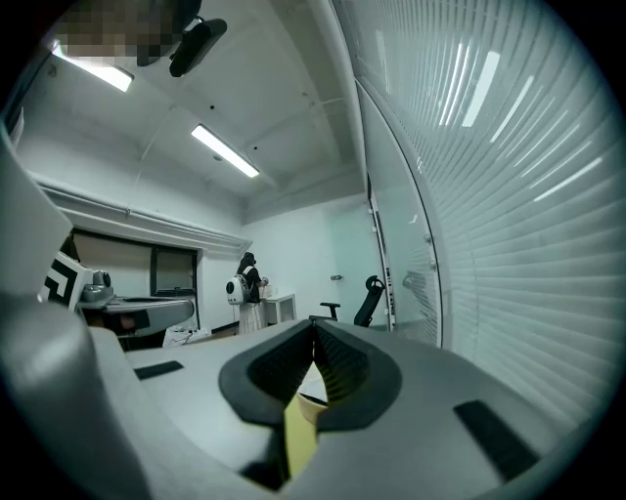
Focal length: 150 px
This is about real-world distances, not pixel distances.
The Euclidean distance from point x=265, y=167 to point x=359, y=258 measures 7.7 feet.
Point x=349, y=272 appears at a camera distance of 7.0 feet.
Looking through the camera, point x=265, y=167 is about 8.1 feet away.
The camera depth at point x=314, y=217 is 8.2 feet.
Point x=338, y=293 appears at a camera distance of 7.1 feet.
